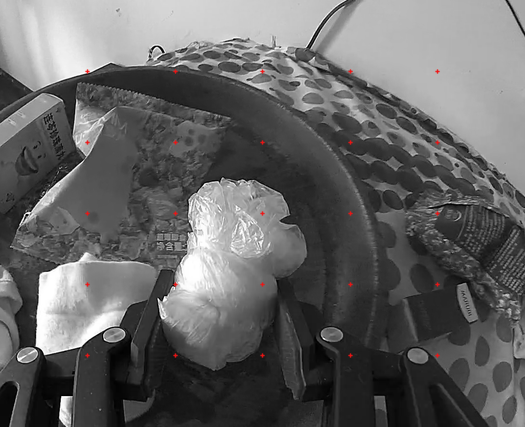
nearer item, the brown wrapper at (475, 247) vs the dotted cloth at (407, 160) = The brown wrapper.
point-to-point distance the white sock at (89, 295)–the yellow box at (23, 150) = 13.6cm.
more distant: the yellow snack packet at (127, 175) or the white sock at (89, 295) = The yellow snack packet.
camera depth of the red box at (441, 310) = 15.0cm.
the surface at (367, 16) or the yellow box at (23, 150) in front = The yellow box at (23, 150).
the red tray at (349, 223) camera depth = 18.1cm.
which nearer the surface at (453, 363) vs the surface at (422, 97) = The surface at (453, 363).
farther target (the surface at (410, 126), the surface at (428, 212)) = The surface at (410, 126).
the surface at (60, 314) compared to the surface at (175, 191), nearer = The surface at (60, 314).
